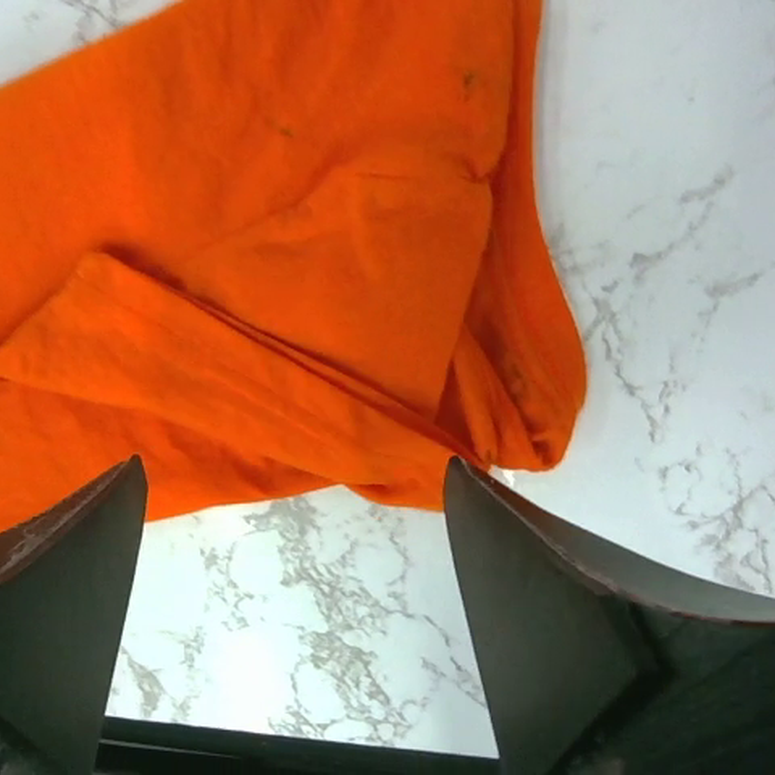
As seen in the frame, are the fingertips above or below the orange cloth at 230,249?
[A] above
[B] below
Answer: [B]
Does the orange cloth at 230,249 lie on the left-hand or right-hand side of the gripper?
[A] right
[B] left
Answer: [B]
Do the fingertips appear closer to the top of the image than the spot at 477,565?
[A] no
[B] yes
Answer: [B]
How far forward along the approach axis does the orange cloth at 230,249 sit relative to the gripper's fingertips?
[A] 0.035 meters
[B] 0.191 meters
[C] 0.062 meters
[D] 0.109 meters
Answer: [D]
